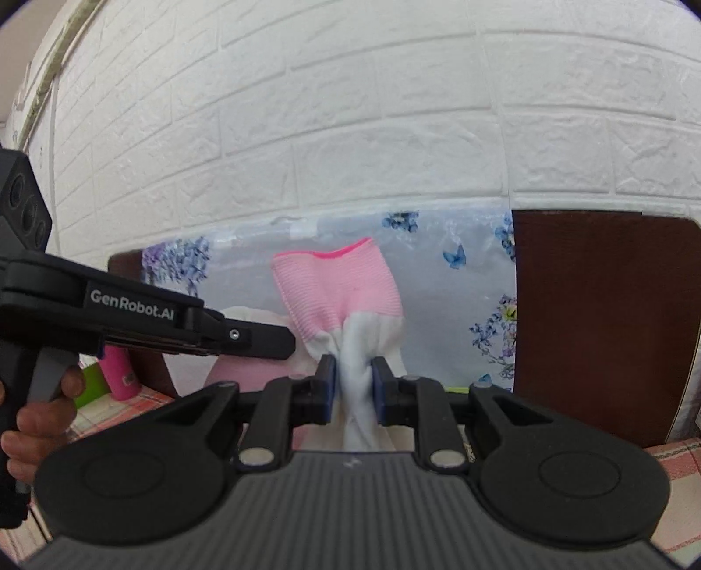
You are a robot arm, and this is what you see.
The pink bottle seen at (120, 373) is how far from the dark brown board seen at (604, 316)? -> Roughly 70.0 cm.
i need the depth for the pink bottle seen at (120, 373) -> The depth is 46.9 cm.
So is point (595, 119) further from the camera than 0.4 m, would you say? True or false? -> False.
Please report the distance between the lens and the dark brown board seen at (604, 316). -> About 21.5 cm.
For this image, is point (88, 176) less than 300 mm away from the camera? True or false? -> False.
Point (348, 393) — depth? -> 12.5 cm.
